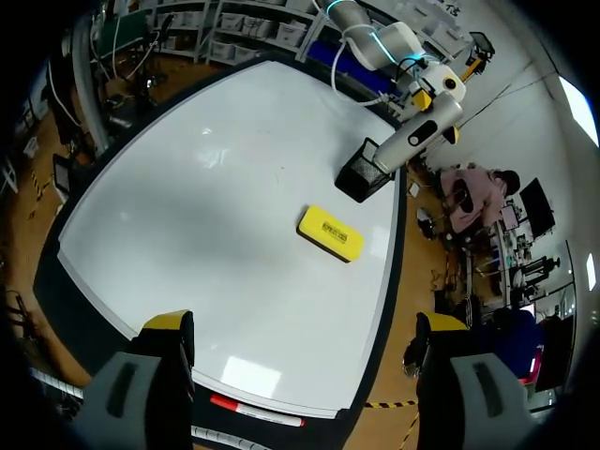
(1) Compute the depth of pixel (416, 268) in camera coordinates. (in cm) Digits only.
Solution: 152.8
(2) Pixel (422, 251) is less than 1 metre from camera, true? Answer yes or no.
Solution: no
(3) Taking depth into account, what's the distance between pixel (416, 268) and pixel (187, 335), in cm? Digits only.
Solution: 181.7
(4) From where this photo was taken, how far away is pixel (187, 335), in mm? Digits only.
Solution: 70
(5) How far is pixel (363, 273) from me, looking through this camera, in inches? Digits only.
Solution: 13.2
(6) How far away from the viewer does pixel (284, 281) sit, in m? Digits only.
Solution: 0.278
